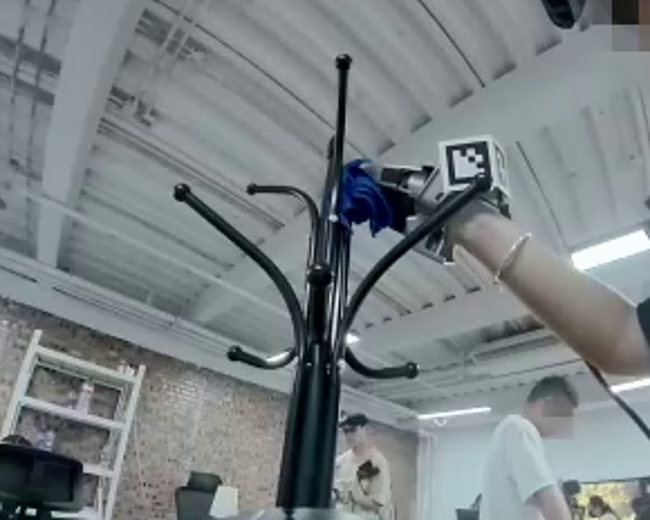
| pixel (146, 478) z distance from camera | 2.63 m |
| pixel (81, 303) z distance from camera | 2.95 m |
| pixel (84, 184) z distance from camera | 2.23 m |
